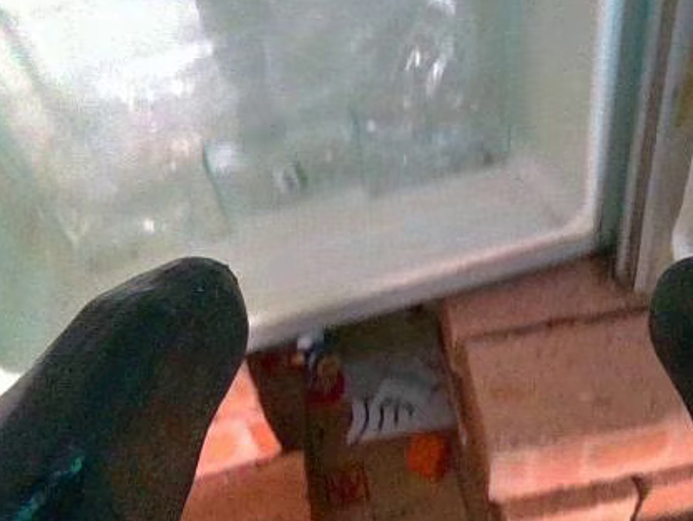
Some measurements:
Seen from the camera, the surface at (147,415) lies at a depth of 2.8 in.
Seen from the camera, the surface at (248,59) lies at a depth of 17.0 in.
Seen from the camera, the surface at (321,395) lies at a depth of 26.6 in.
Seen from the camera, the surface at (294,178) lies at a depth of 19.5 in.
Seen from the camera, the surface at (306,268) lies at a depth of 18.4 in.
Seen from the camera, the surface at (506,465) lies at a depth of 16.3 in.
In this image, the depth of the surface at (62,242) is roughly 19.3 in.
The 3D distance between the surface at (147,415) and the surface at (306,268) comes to 15.5 in.
